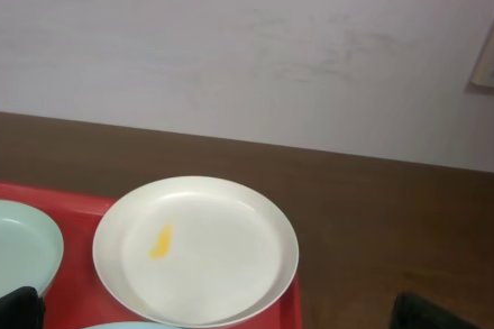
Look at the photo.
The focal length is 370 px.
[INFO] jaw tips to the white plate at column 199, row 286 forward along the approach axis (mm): 178
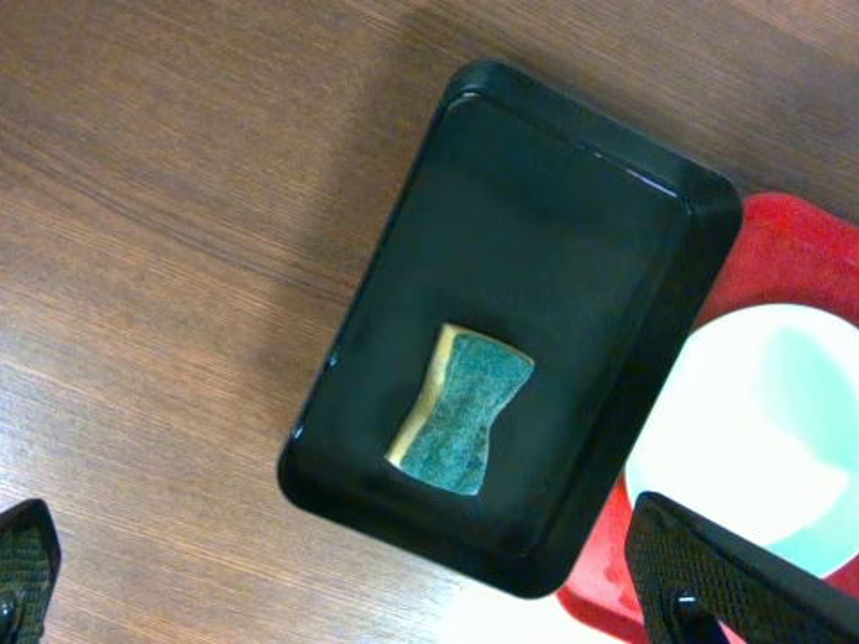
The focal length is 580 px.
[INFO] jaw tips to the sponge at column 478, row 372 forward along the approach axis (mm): 222
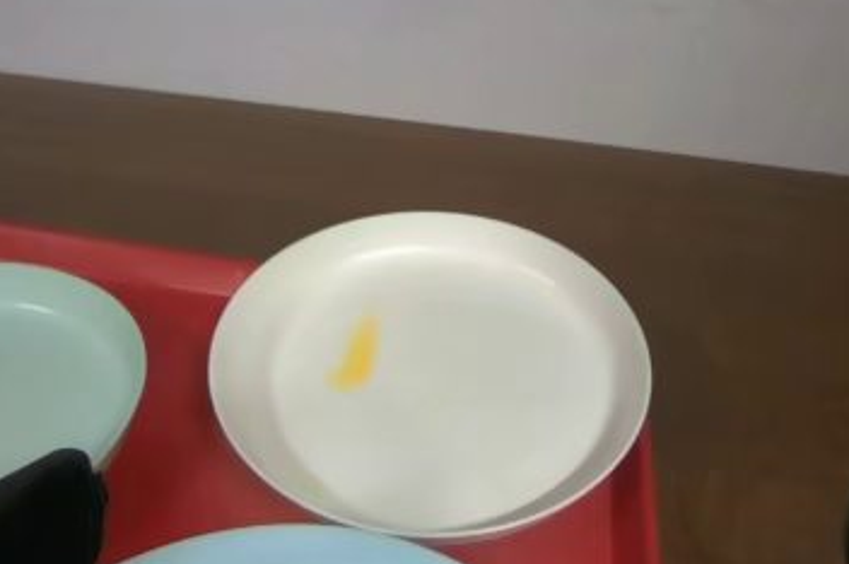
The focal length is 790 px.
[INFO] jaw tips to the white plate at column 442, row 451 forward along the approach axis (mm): 177
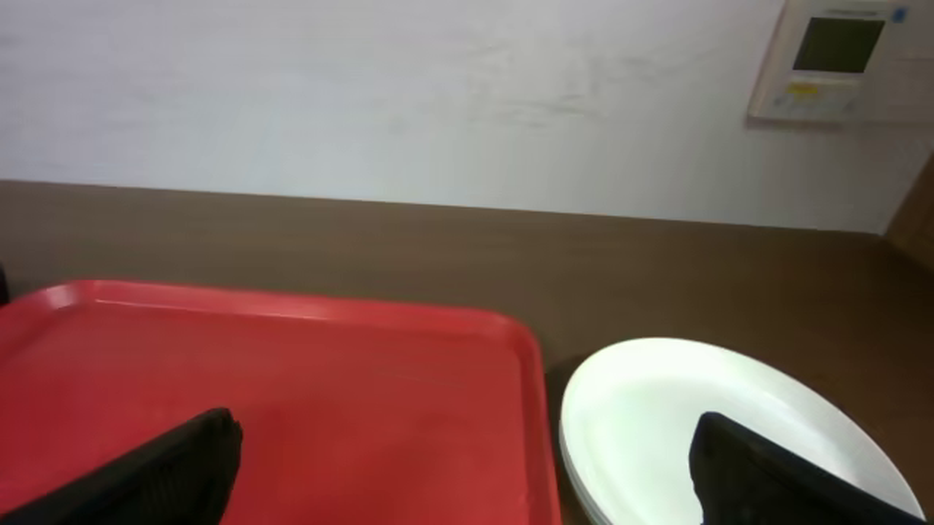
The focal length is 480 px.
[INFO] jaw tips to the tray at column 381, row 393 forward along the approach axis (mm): 191
